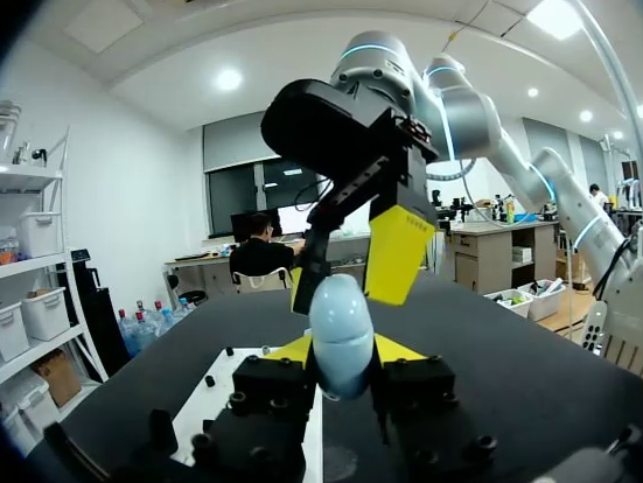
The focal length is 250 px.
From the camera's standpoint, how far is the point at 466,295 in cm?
43.4

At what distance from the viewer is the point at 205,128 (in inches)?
118.11

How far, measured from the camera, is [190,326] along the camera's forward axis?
0.469 meters

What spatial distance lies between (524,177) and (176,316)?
2004 mm

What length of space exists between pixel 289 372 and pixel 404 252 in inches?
2.57

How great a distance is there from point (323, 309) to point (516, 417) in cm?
21.4

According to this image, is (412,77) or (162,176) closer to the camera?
(412,77)

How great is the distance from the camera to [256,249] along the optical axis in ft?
5.240

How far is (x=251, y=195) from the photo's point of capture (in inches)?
122.70

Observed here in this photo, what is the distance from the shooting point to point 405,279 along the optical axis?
0.099m

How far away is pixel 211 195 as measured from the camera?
3.136m

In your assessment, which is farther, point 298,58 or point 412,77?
point 298,58

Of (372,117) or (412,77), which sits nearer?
(372,117)

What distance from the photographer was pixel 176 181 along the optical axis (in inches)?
107.46

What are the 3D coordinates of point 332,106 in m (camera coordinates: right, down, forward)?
(0.005, -0.088, 0.144)

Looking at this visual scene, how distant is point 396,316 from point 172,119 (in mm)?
3349

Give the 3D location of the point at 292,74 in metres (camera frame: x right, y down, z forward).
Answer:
(-0.339, -1.729, 2.107)

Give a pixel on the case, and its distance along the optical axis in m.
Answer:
[340,323], 0.089 m
